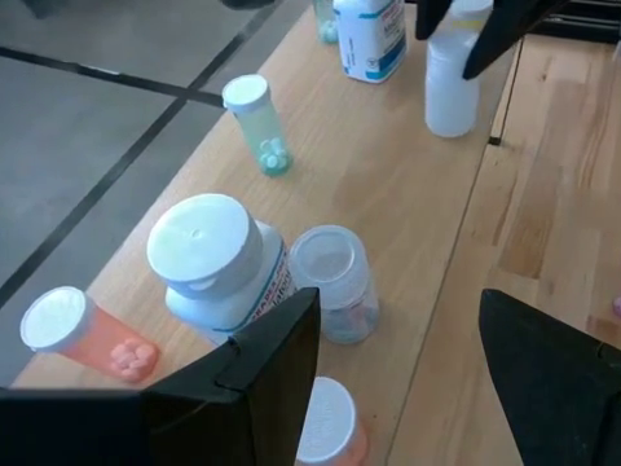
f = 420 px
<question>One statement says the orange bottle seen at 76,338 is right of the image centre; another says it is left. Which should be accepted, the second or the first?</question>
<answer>the second</answer>
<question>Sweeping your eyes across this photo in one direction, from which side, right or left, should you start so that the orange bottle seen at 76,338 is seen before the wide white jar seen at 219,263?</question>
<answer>left</answer>
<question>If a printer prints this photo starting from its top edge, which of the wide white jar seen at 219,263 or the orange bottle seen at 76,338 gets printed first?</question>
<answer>the wide white jar</answer>
